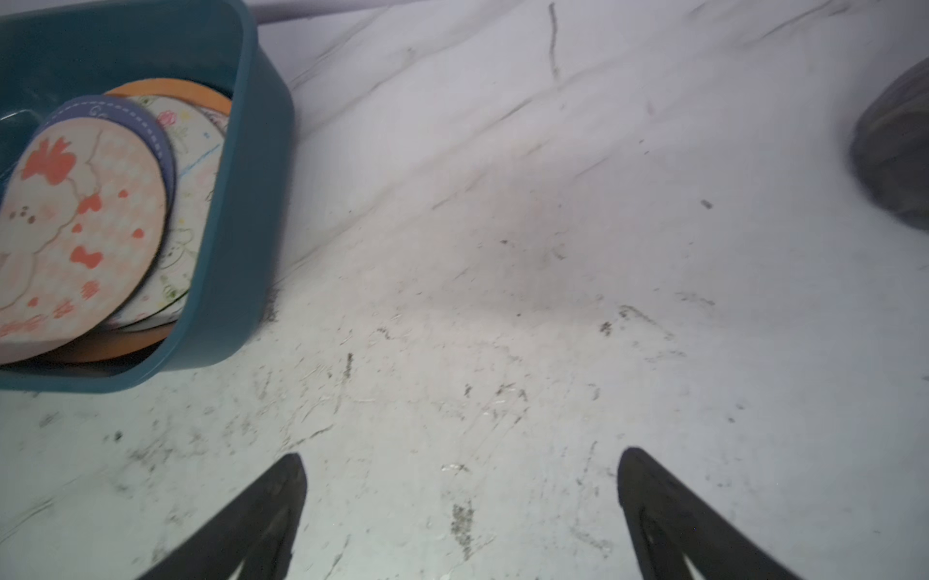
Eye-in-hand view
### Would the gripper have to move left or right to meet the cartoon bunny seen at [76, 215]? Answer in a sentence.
To bring the tool in line with the cartoon bunny seen at [76, 215], nudge it left.

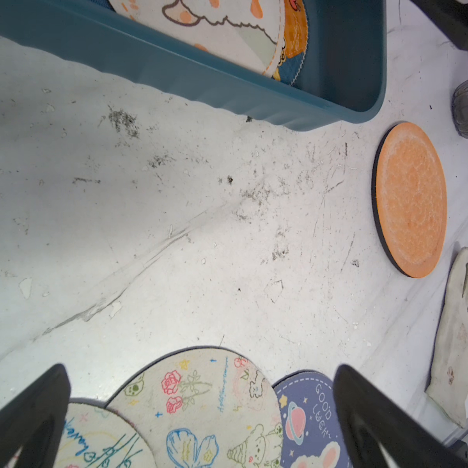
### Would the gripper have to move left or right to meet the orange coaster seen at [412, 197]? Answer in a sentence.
To bring the tool in line with the orange coaster seen at [412, 197], nudge it right.

